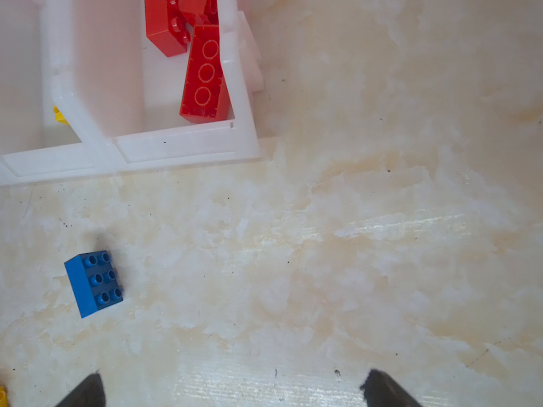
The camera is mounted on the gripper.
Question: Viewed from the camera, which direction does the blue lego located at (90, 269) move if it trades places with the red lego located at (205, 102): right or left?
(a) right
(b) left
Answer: a

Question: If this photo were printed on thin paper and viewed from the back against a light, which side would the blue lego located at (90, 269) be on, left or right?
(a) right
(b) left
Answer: a

